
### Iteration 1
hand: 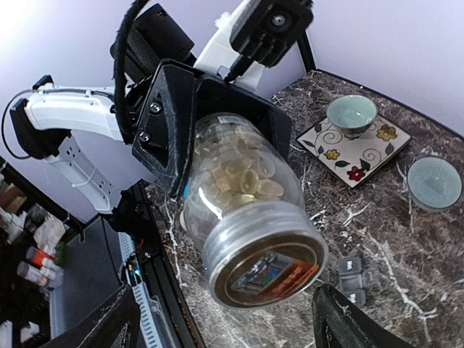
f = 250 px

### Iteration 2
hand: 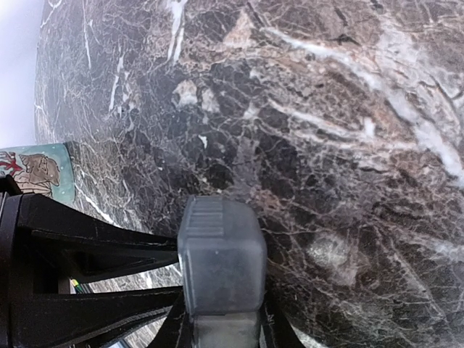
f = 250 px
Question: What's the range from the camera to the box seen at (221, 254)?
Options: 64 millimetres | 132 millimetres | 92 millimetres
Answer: 64 millimetres

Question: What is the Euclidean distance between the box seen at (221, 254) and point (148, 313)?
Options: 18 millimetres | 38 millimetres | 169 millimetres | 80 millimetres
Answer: 38 millimetres

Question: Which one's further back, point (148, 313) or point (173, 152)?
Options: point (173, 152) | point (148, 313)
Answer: point (173, 152)

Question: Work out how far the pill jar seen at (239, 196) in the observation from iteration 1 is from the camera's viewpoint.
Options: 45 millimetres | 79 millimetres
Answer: 79 millimetres

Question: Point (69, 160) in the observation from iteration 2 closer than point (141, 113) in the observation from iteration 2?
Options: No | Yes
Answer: No

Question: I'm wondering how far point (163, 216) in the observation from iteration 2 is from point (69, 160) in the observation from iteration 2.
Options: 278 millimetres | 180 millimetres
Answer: 180 millimetres

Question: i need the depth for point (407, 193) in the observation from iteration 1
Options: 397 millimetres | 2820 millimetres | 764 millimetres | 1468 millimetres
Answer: 397 millimetres

